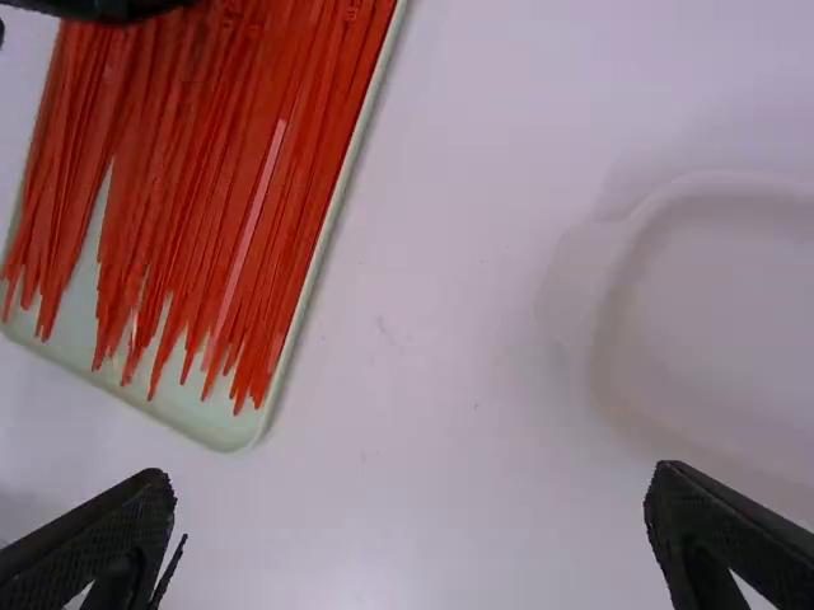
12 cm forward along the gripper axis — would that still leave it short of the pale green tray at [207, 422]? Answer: yes
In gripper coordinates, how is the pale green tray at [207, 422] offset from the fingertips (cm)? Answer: 14 left, then 15 down, then 21 forward
